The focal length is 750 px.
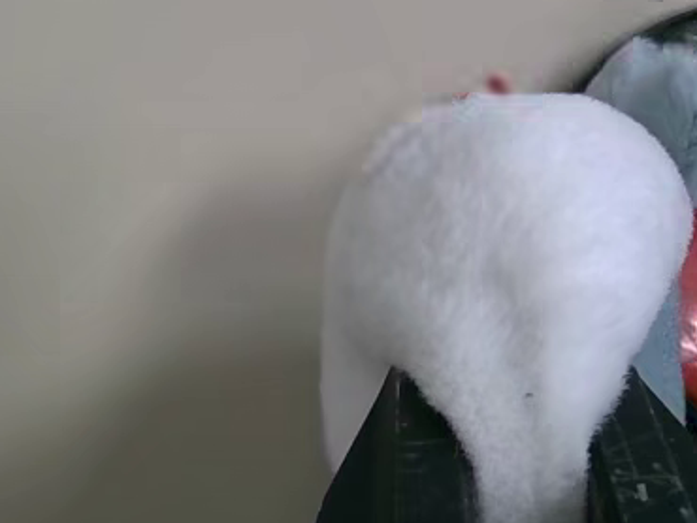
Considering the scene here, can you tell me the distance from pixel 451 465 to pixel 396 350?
0.015 metres

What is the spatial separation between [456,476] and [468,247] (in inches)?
0.90

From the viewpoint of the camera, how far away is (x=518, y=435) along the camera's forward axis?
65mm

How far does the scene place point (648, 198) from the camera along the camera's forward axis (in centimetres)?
7.7

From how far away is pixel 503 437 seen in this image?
0.215 feet

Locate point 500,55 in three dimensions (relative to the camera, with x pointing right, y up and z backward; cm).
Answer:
(4.1, 5.6, -19.8)

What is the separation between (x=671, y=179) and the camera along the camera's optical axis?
0.082 metres

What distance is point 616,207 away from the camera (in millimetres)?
74

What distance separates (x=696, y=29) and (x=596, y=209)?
0.162 meters

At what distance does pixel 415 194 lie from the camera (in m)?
0.082

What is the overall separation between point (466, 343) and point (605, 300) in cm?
1.4

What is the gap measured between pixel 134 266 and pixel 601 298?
0.100 m

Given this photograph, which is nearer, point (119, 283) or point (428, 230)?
point (428, 230)

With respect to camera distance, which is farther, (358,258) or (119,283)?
(119,283)

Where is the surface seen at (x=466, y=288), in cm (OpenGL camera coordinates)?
(1.2, -0.3, -7.2)

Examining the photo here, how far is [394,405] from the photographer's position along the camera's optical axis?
7.1 centimetres

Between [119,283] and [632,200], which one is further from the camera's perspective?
[119,283]

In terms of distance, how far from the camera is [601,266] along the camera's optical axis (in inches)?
2.76

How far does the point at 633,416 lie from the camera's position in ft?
0.222

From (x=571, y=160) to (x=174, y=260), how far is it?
92 millimetres

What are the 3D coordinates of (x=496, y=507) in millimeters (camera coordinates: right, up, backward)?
(13, -22, -65)
